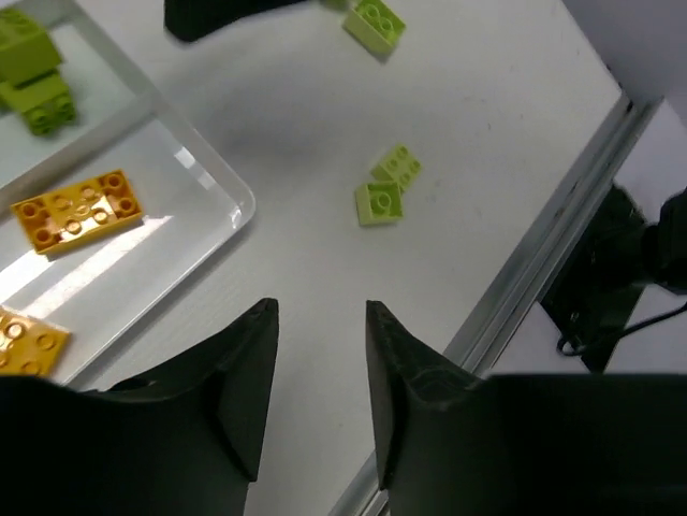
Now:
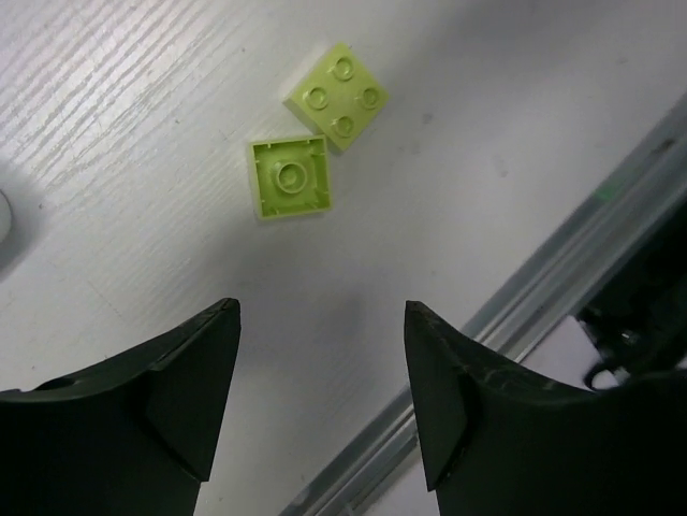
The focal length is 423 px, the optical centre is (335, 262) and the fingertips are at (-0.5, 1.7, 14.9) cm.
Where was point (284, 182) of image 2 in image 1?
[381, 202]
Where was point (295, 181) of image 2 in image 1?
[386, 202]
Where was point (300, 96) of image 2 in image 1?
[384, 164]
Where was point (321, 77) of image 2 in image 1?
[394, 155]
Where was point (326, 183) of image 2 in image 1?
[400, 204]
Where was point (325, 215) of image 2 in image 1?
[398, 224]
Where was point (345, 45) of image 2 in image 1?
[402, 143]
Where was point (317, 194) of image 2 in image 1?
[396, 210]
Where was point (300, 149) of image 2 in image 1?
[387, 188]
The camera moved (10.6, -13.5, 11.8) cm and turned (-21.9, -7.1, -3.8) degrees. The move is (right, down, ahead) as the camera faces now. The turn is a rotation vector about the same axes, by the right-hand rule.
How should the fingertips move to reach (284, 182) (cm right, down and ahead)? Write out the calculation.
Match in image 1: (381, 202)
Lens distortion: small
With the camera's turn undone = (381, 202) rotated by (21.9, 7.1, 3.8) degrees = (457, 20)
Parallax in x = 457 - 284 = 173 px
Pixels from centre = 457 - 335 = 122 px
Depth = (focal length · move right - pixels from centre · move ahead) / parallax = (423 · 10.6 - 122 · 11.8) / 173 = (4483.8 - 1439.6) / 173 = 3044.2 / 173 = 17.6 cm
Right of the camera = (x - centre x) · depth / focal length = (284 - 335) · 17.6 / 423 = -2.1 cm
Down from the camera = (y - centre y) · depth / focal length = (182 - 262) · 17.6 / 423 = -3.3 cm
Offset = (right, down, depth) - fingertips = (-2.1, -3.3, 17.6) - (-0.5, 1.7, 14.9) = (-1.6, -5.0, 2.7) cm
Would the fingertips close on that exact spot? no
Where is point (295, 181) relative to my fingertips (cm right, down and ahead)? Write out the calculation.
Match in image 1: (386, 202)
Lens distortion: small
With the camera's turn undone = (386, 202) rotated by (21.9, 7.1, 3.8) degrees = (463, 20)
Parallax in x = 463 - 295 = 168 px
Pixels from centre = 463 - 335 = 128 px
Depth = (focal length · move right - pixels from centre · move ahead) / parallax = (423 · 10.6 - 128 · 11.8) / 168 = (4483.8 - 1510.4) / 168 = 2973.4 / 168 = 17.7 cm
Right of the camera = (x - centre x) · depth / focal length = (295 - 335) · 17.7 / 423 = -1.7 cm
Down from the camera = (y - centre y) · depth / focal length = (181 - 262) · 17.7 / 423 = -3.4 cm
Offset = (right, down, depth) - fingertips = (-1.7, -3.4, 17.7) - (-0.5, 1.7, 14.9) = (-1.2, -5.1, 2.8) cm
Would the fingertips close on that exact spot? no
